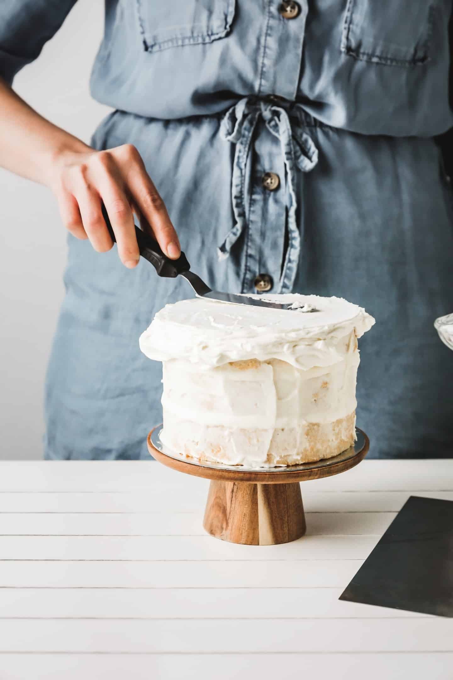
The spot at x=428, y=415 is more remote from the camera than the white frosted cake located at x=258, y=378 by 0.29 meters.
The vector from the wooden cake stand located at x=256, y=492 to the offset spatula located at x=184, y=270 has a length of 0.20 meters.
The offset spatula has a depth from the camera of 0.95 meters.
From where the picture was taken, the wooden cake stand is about 0.90 meters away.
